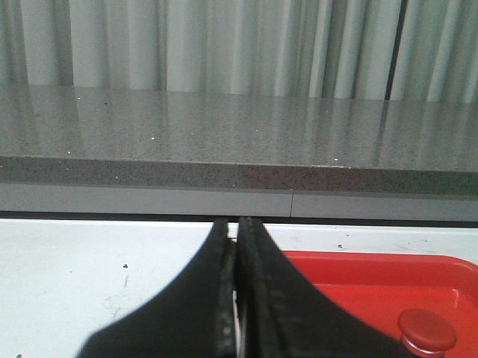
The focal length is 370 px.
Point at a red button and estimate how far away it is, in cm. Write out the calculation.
Position in the image: (427, 331)
Edge pixels: (401, 333), (455, 333)
Size in the image = 455 − 401 = 54 px
Physical size ≈ 3.6 cm
Distance = focal length × physical size / size in the image = 370 × 3.6 / 54 = 24.7 cm
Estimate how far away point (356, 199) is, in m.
0.549
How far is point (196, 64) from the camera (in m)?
1.008
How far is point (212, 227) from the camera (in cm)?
11.8
